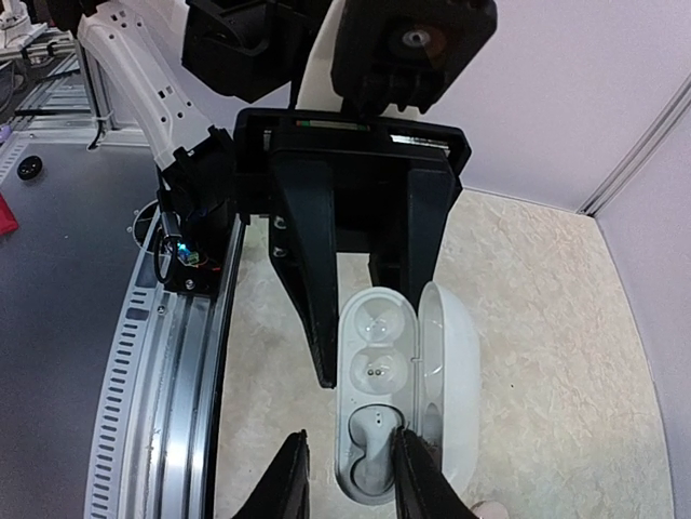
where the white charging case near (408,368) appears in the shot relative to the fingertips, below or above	Above.
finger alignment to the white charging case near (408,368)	0.7 inches right / 0.6 inches up.
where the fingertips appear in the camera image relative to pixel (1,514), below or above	Above.
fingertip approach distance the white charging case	0.7 inches.
